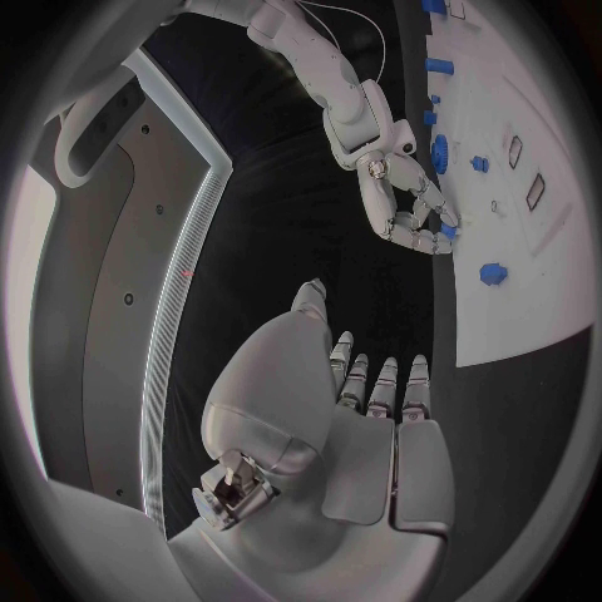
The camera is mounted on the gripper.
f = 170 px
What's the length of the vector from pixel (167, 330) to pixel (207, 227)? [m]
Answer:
1.07 m
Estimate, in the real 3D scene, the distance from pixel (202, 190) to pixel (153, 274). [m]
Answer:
1.04 m
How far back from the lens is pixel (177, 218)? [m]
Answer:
1.58 m
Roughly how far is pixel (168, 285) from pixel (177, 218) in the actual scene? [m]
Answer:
0.63 m
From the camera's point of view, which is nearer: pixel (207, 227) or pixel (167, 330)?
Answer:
pixel (167, 330)
